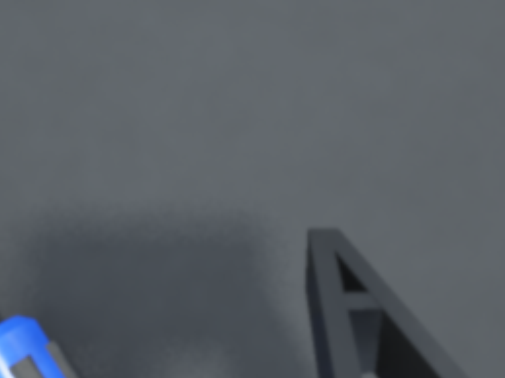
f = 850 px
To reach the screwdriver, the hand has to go left.
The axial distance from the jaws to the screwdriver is 50mm.
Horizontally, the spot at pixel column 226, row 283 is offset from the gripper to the right.
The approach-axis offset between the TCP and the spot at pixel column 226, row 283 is 83mm.
